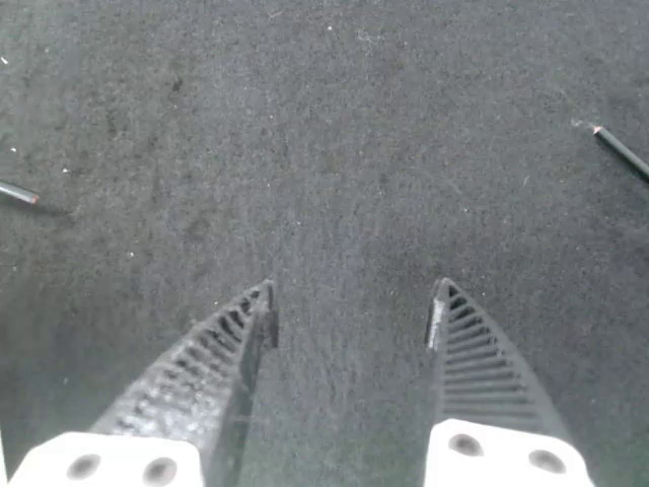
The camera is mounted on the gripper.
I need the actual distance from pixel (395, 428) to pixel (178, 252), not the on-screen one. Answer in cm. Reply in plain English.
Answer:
The real-world distance between pixel (395, 428) and pixel (178, 252) is approximately 10.1 cm.
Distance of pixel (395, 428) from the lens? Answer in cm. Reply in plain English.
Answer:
Pixel (395, 428) lies at roughly 15.6 cm from the camera.
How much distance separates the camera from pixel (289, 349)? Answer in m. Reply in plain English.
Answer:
From the lens, pixel (289, 349) is about 0.165 m away.
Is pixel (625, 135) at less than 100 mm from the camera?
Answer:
no
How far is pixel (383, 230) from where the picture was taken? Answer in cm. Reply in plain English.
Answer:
From where the picture was taken, pixel (383, 230) is about 16.6 cm away.
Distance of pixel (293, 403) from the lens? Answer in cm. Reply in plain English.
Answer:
From the viewpoint of this photo, pixel (293, 403) is 16.2 cm away.
